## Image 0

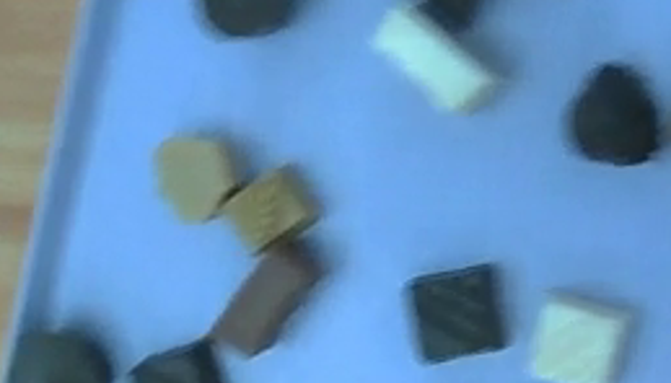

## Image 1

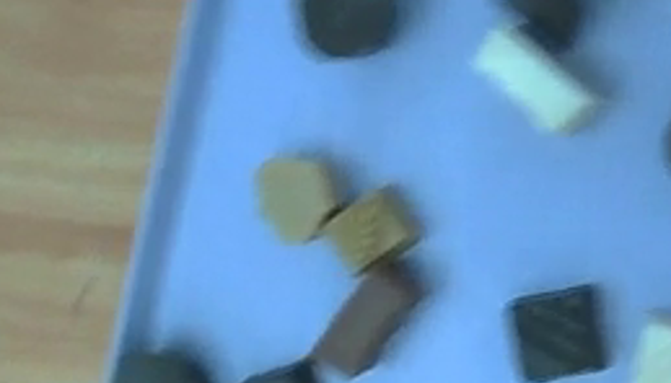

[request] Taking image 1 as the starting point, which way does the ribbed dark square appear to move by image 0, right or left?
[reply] Left
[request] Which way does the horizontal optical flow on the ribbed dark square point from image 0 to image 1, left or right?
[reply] Right
